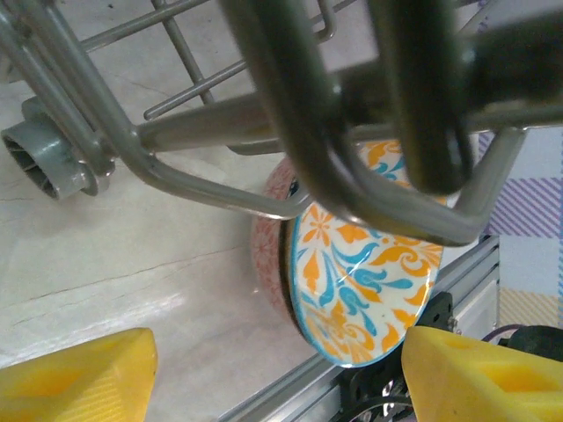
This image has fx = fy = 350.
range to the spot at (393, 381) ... 30 cm.
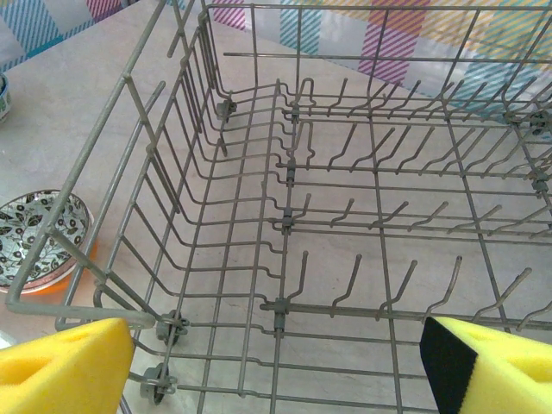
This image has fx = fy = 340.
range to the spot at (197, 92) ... 59 cm.
